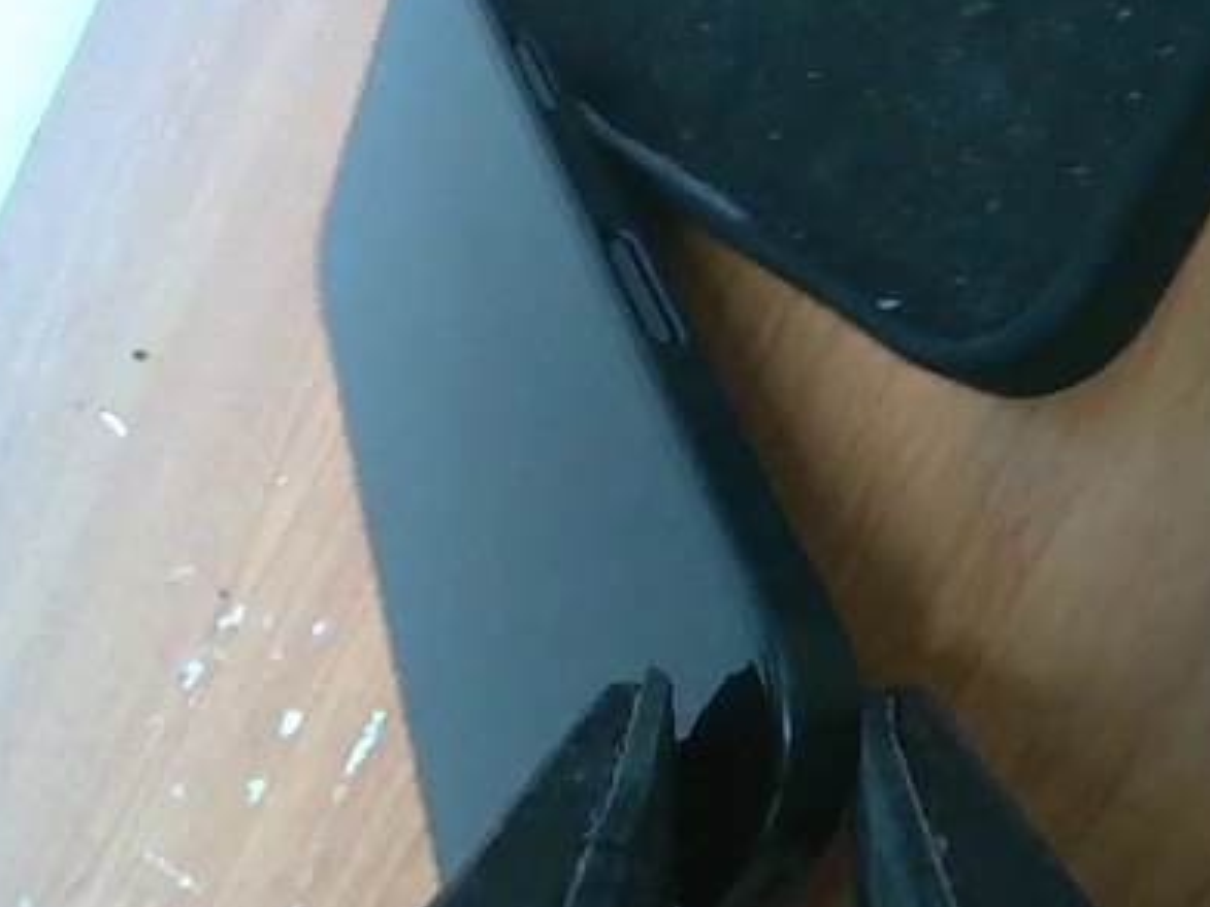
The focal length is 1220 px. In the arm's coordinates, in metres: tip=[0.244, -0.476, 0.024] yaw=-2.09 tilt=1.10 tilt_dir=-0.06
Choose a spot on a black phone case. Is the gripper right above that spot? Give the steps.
Black phone case: pixel (939, 4)
Spot straight below the gripper: (765, 759)
Offset right in the image ≈ 0.016 m
Offset up in the image ≈ 0.074 m
Image right, in the arm's axes = (cos(yaw), sin(yaw)) = (cos(-2.09), sin(-2.09)) = (-0.496, -0.868)
Image up, in the arm's axes = (-sin(yaw), cos(yaw)) = (0.868, -0.496)
Move = offset right × image right + offset up × image up = 0.016 × (-0.496, -0.868) + 0.074 × (0.868, -0.496) = (0.056, -0.051) m
Goal = tip + move = (0.244, -0.476) + (0.056, -0.051) = (0.300, -0.527) m
Length of the move = √(0.056² + (-0.051)²) = 0.076 m
Lined up (within 0.02 m)? 0.076 ≥ 0.02, so no
